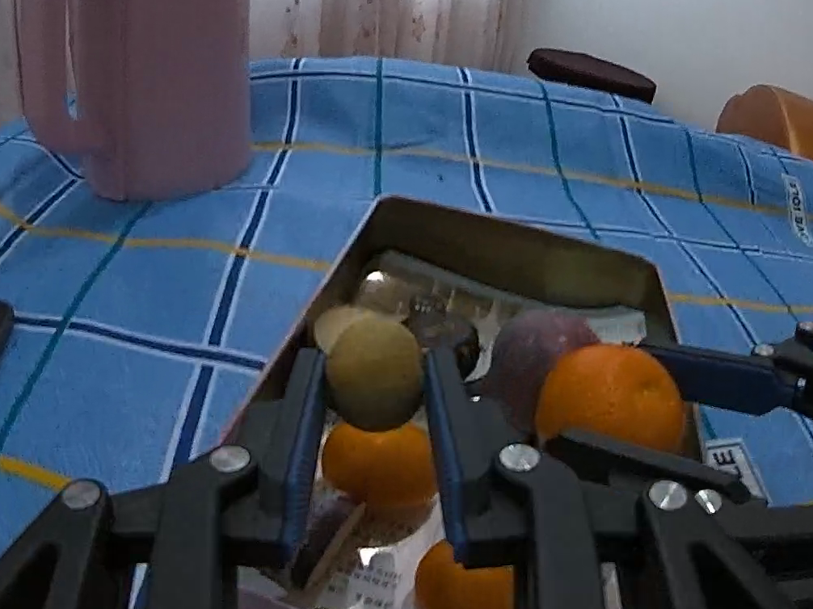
Query: Farther one, the purple fruit at (x=538, y=347) or the blue checked tablecloth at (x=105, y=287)?
Result: the blue checked tablecloth
Query: Determine whether the open metal tin or the small yellow-green fruit at (x=374, y=381) is closer to the camera.
Result: the small yellow-green fruit
Query: Estimate the distance from the camera to the pink jug.
Result: 26.3 cm
Query: is the small yellow-green fruit at (x=374, y=381) over 5 cm wide
Result: no
